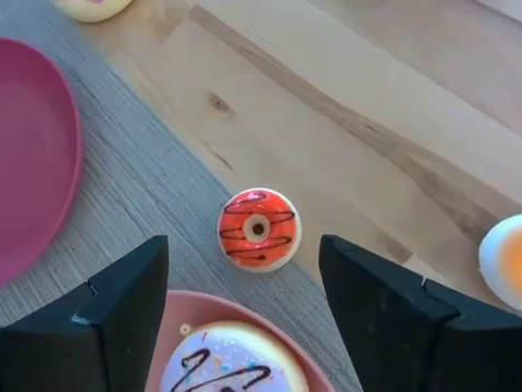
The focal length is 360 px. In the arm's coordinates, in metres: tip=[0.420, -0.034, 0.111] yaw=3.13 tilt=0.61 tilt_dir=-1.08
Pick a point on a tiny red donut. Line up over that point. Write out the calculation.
Tiny red donut: at (255, 230)
Spot straight below the gripper: (292, 255)
Offset right in the image ≈ -0.021 m
Offset up in the image ≈ 0.015 m
Image right, in the arm's axes = (cos(yaw), sin(yaw)) = (cos(3.13), sin(3.13)) = (-1.000, 0.012)
Image up, in the arm's axes = (-sin(yaw), cos(yaw)) = (-0.012, -1.000)
Move = offset right · image right + offset up · image up = -0.021 · (-1.000, 0.012) + 0.015 · (-0.012, -1.000) = (0.021, -0.015) m
New position = tip + move = (0.420, -0.034) + (0.021, -0.015) = (0.441, -0.049) m
Distance to move = √(0.021² + (-0.015)²) = 0.026 m
Lined up already (within 0.02 m)? 0.026 ≥ 0.02, so no
